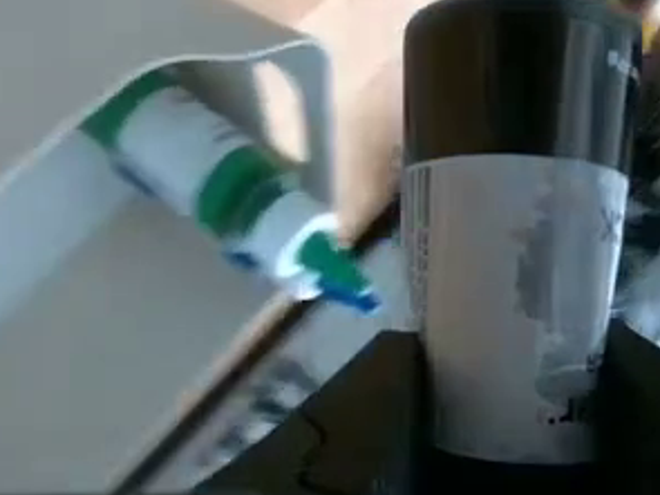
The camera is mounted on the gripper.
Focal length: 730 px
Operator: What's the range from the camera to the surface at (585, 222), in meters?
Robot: It's about 0.078 m away.
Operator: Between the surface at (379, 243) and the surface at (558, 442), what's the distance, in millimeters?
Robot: They're about 571 mm apart.
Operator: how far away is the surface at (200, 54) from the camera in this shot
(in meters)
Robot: Close to 0.185 m.
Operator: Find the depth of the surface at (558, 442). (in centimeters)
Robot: The camera is 7.9 cm from the surface at (558, 442).
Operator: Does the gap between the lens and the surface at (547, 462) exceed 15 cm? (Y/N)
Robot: N
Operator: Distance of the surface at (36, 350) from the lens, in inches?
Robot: 11.5 in from the camera.
